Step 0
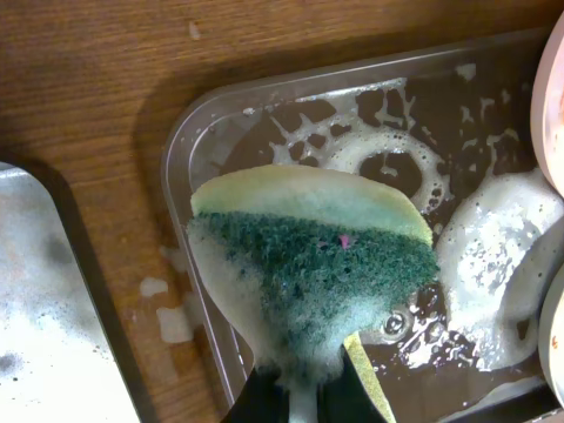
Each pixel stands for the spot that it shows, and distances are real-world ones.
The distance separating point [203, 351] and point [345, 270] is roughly 8 inches.
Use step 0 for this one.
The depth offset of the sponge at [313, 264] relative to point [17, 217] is -5 inches.
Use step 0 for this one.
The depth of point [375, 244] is 3 inches.
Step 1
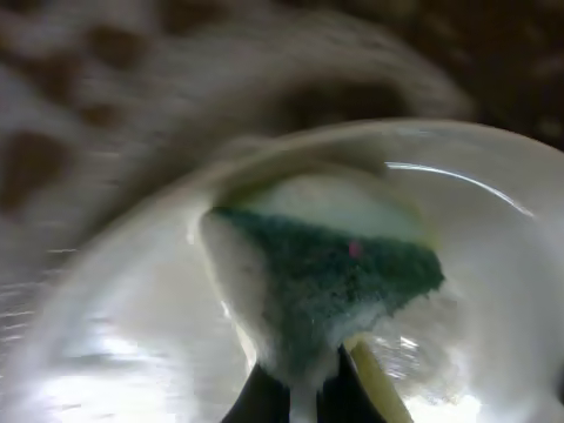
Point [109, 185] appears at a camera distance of 3 inches.
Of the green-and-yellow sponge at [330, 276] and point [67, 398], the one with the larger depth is point [67, 398].
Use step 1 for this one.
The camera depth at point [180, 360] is 4 inches.
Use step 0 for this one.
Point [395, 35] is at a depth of 9 inches.
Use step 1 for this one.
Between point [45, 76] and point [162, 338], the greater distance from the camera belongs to point [162, 338].
